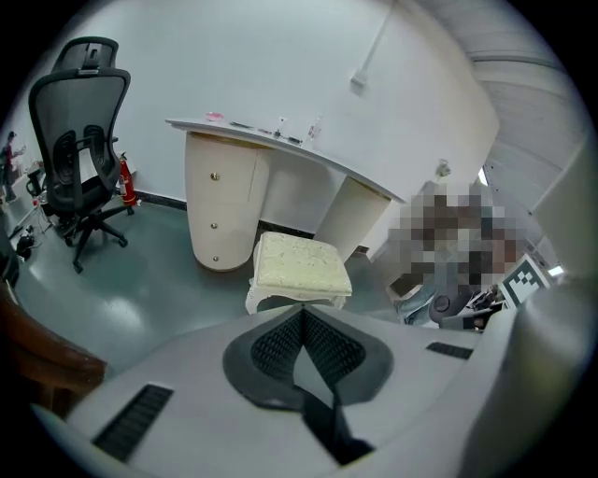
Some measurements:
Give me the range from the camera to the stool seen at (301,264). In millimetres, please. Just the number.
485

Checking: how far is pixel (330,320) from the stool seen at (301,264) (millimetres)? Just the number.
405

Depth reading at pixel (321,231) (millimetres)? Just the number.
904

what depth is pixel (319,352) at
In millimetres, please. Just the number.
84

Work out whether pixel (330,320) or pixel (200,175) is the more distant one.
pixel (200,175)

